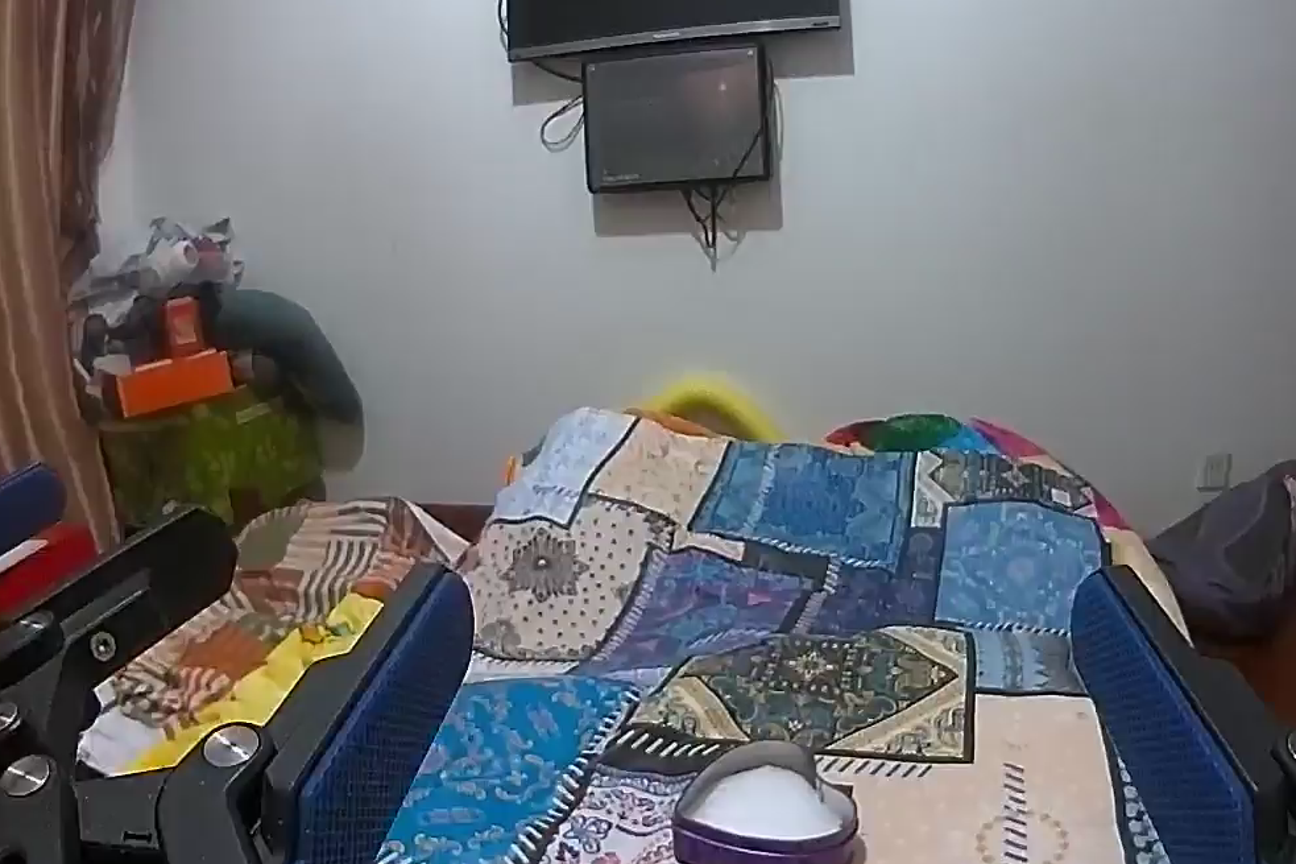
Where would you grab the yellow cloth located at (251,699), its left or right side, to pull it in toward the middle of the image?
right
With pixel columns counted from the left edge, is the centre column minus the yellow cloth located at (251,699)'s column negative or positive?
positive
